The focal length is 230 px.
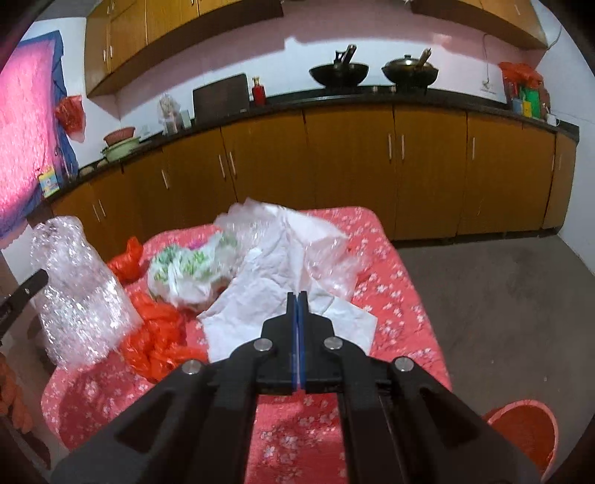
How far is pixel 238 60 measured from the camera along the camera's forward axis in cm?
114.5

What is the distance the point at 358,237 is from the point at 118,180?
1422 mm

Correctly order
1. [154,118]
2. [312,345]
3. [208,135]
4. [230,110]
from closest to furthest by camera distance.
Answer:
[312,345], [208,135], [230,110], [154,118]

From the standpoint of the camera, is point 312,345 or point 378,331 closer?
point 312,345

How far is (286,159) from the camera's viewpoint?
3.140 feet

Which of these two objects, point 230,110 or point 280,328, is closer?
point 280,328

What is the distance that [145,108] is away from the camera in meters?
1.37

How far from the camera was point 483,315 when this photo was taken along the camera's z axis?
0.66 metres

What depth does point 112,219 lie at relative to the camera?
102.2 centimetres

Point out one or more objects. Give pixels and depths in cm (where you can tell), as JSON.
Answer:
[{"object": "green-printed white bag", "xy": [186, 268], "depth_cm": 25.2}, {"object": "clear plastic bag", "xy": [324, 253]}, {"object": "bubble wrap", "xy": [74, 283]}, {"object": "orange-red bin", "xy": [521, 428]}, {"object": "red plastic bag", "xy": [156, 335], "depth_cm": 19.7}, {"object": "crumpled white paper", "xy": [268, 298]}]

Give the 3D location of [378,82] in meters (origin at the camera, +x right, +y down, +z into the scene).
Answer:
(0.519, -1.016, 1.107)

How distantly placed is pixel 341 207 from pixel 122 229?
1279 mm

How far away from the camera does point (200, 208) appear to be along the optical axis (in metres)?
1.14

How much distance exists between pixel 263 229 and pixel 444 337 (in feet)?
2.61

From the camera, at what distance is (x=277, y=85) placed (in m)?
1.22

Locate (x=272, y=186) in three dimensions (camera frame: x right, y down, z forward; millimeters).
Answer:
(-111, -262, 1032)

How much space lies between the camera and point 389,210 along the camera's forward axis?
1.02 meters

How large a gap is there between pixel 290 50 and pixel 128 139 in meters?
1.35
